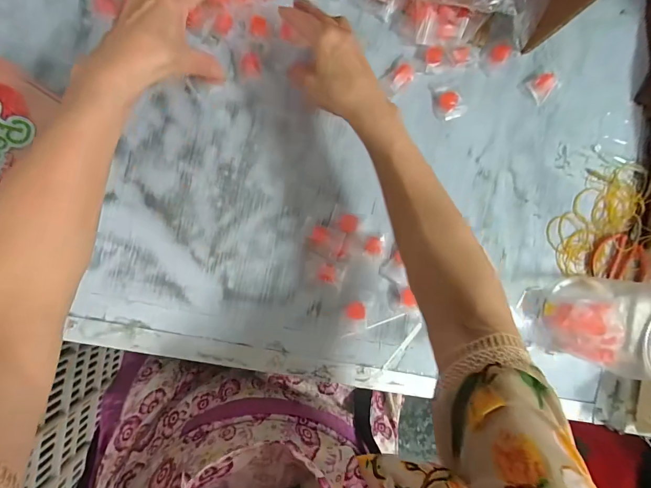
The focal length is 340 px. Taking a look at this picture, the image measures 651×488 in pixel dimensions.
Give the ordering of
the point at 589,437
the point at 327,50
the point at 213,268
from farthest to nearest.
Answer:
the point at 589,437
the point at 213,268
the point at 327,50

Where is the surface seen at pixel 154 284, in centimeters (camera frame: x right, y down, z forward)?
(-18.4, 4.3, 36.2)

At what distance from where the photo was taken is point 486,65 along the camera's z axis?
1.435ft

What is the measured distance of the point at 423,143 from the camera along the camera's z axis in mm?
421

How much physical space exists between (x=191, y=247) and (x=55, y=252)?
0.145 metres

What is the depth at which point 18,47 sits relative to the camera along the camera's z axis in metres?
0.346

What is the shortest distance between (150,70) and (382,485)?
36.4cm

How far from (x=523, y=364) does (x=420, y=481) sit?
0.106 meters

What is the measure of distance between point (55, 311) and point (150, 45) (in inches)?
8.43

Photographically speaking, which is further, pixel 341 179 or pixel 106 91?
pixel 341 179

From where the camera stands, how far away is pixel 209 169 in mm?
380

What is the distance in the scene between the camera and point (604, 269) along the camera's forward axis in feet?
1.433

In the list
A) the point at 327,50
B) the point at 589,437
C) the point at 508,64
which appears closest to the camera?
the point at 327,50

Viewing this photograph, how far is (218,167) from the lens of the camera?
15.02 inches

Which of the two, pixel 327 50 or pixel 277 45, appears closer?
pixel 327 50

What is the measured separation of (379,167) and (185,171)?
0.706 feet

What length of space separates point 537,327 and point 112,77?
0.513 meters

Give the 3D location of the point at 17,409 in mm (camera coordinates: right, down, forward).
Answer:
(-175, 94, 191)

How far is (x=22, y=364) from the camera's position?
0.205 m

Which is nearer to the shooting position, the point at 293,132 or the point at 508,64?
the point at 293,132

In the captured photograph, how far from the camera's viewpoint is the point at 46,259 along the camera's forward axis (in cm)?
22.7

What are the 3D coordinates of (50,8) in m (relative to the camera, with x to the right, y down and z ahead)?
(-0.296, -0.254, 0.362)

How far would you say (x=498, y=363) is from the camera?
9.33 inches
